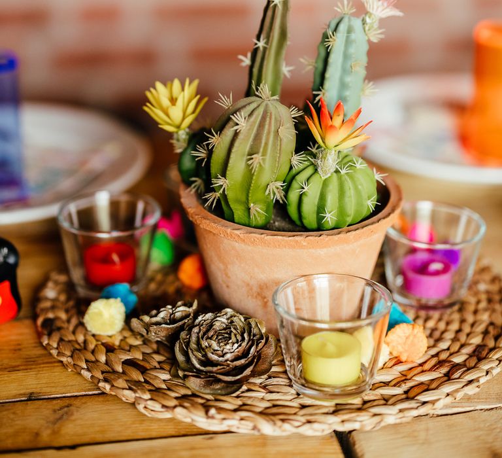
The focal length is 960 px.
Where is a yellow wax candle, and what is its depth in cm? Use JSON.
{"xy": [331, 358], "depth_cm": 55.2}
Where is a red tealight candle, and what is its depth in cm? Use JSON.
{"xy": [110, 264], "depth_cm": 67.9}
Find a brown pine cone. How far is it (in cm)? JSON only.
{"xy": [165, 321], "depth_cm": 61.2}
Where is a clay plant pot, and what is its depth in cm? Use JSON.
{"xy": [282, 253], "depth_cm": 59.4}
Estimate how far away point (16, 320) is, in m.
0.67
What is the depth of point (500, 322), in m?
0.66
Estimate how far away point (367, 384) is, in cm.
57.3
